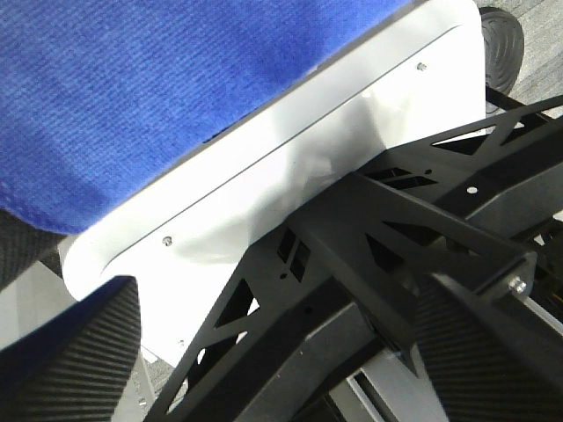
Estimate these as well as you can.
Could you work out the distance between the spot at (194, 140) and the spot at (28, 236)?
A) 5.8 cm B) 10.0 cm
A
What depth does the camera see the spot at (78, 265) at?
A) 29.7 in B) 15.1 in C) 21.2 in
B
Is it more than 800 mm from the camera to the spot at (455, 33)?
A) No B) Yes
A
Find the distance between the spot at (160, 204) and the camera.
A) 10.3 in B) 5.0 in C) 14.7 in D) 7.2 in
C
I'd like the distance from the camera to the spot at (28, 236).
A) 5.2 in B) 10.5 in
A
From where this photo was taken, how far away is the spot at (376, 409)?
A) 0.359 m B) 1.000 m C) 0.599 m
A
